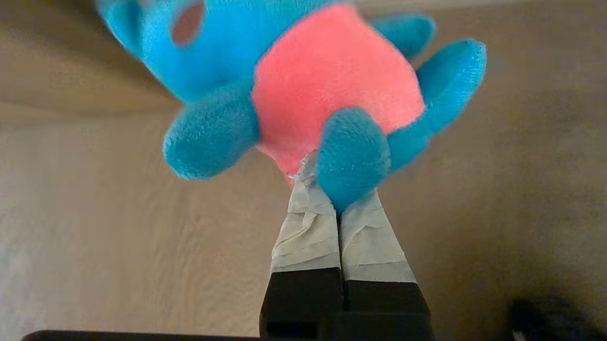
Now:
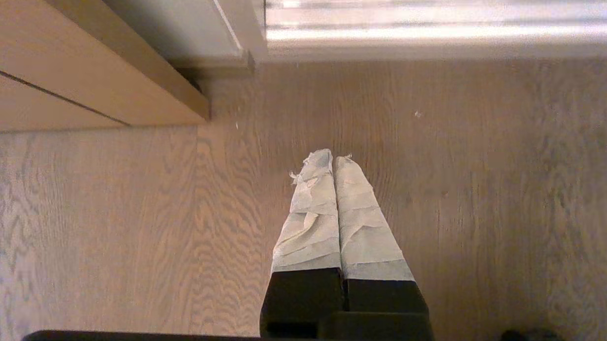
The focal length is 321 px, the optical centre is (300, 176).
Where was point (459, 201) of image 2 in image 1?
[466, 169]
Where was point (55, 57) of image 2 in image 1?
out of view
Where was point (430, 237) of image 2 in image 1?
[436, 209]
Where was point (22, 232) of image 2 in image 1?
[8, 236]
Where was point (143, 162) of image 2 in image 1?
[123, 152]
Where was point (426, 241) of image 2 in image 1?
[432, 214]
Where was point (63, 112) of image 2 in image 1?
[19, 109]
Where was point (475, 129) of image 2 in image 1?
[484, 87]
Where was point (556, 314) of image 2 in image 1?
[568, 277]
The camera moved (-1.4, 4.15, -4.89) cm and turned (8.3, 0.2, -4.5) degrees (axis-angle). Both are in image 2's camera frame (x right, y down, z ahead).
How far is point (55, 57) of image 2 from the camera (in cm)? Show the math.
Match in image 1: out of view, so can't triangulate
Depth ≈ 32.5 cm
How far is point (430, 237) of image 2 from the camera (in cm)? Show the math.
Match in image 1: (436, 209)
Lens distortion: small
With the camera's turn undone = (436, 209) rotated by (-8.3, -0.2, 4.5) degrees = (434, 268)
Shift in y = 268 − 237 = 31 px
Pixels from centre = 268 − 176 = 92 px
Depth = (focal length × move down − pixels from centre × move ahead) / shift = (321 × 4.15 − 92 × (-4.89)) / 31 = (1332.15 − (-449.88)) / 31 = 1782.03 / 31 = 57.5 cm
